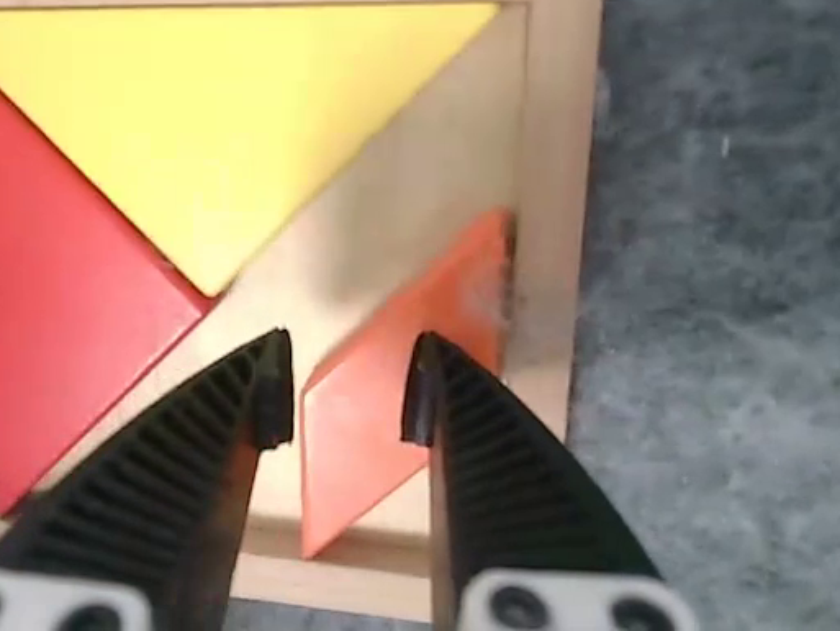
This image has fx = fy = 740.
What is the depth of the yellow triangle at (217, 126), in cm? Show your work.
Physical span ≈ 5.3 cm
Endpoints: (216, 8), (219, 291)
Span in the image = √((219 − 216)² + (291 − 8)²) = 283 px
Depth = focal length × physical span / span in the image = 740 × 5.3 / 283 = 13.9 cm
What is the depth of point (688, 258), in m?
0.124
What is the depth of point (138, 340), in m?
0.151
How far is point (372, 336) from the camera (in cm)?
13.6
